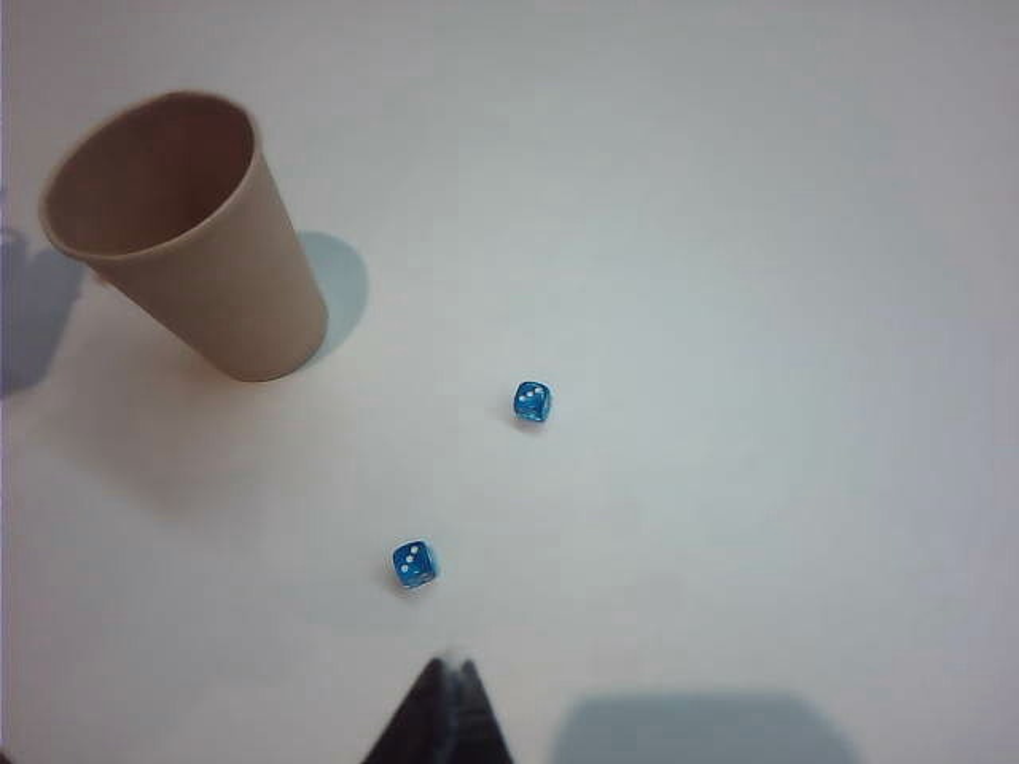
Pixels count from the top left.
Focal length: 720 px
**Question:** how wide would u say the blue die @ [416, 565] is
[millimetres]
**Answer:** The blue die @ [416, 565]: about 13 mm.

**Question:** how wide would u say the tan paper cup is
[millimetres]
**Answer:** The tan paper cup: about 69 mm.

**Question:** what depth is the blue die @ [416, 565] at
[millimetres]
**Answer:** Roughly 246 mm from the viewpoint.

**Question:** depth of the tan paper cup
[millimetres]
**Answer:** The tan paper cup sits about 281 mm away.

